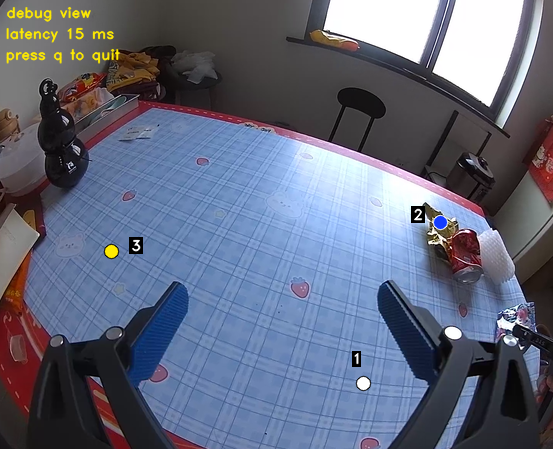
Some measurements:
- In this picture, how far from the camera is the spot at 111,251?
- approx. 28.4 cm
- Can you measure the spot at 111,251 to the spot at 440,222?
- approx. 59.3 cm
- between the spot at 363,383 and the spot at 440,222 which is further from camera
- the spot at 440,222
